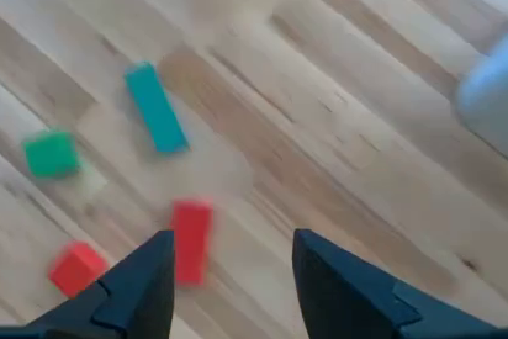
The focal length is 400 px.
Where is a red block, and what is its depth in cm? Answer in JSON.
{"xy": [192, 242], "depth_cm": 31.1}
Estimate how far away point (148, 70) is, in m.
0.317
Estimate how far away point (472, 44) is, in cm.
31.2
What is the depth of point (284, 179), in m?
0.319
